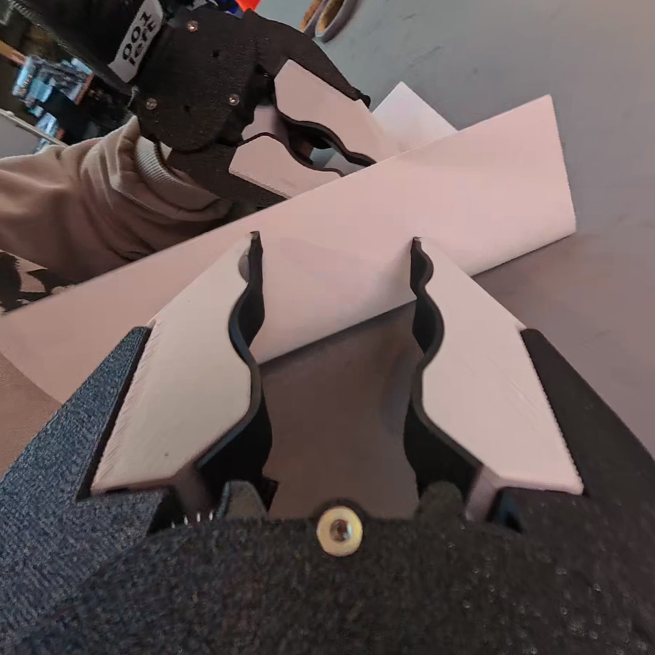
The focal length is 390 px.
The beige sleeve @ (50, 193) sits 36.6 centimeters from the camera.
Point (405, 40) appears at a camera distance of 25.6 centimeters.
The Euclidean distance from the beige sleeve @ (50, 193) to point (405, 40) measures 34.6 centimeters.
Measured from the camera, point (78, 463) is 6.8 centimeters away.
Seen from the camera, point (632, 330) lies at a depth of 12.1 centimeters.
